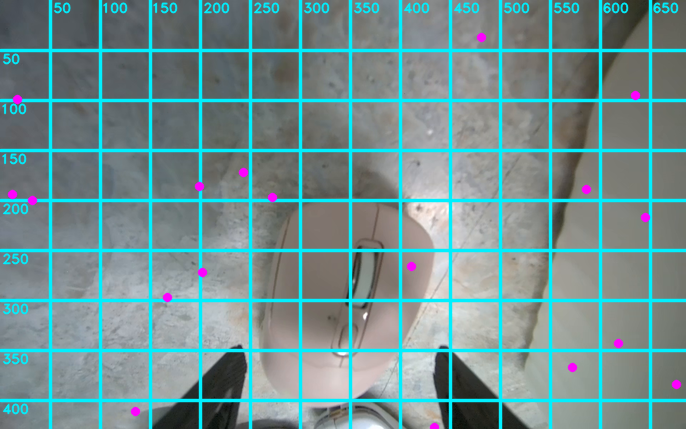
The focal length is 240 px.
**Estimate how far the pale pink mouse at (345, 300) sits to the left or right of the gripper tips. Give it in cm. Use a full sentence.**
The sideways correction needed to align the end effector with the pale pink mouse at (345, 300) is 0.2cm to the right.

